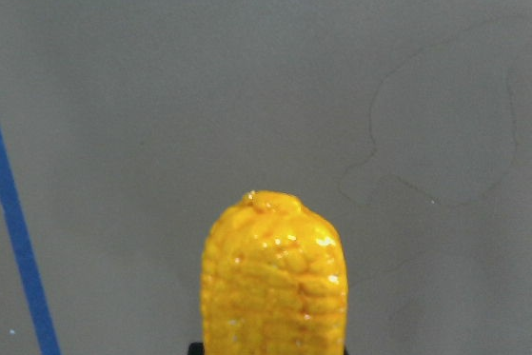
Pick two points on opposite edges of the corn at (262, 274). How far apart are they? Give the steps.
Actual span ≈ 4.5 cm
Opposite edges: (202, 274), (345, 274)
Span in pixels = 345 - 202 = 143 px
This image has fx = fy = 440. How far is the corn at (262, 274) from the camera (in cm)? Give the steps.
Depth = focal length × actual span / span in pixels = 440 × 4.5 / 143 = 13.8 cm
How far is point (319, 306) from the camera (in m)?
0.129
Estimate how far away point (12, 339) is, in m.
0.217
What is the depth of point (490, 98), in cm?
19.4
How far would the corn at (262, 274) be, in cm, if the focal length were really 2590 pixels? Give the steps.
Depth = focal length × actual span / span in pixels = 2590 × 4.5 / 143 = 81.5 cm
